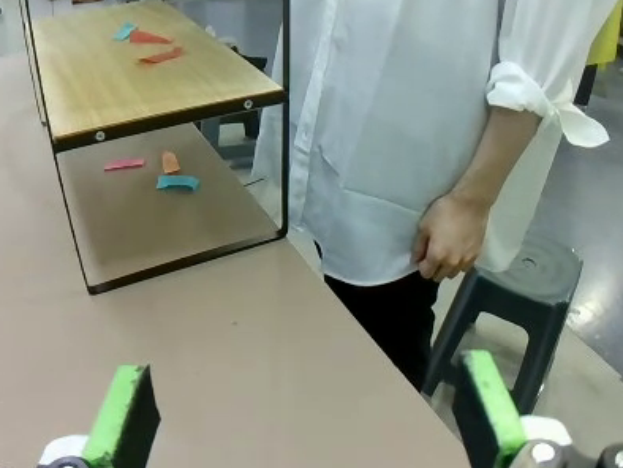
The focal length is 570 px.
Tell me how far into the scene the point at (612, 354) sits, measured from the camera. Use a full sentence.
The scene depth at the point at (612, 354) is 153.0 cm.
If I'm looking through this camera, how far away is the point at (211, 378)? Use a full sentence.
Judging by eye, the point at (211, 378) is 43.5 cm from the camera.
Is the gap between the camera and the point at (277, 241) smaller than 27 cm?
No
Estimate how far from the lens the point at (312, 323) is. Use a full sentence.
The range from the camera to the point at (312, 323) is 49.0 cm.
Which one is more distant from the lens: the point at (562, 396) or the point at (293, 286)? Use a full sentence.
Given the point at (562, 396) and the point at (293, 286), the farther one from the lens is the point at (562, 396).
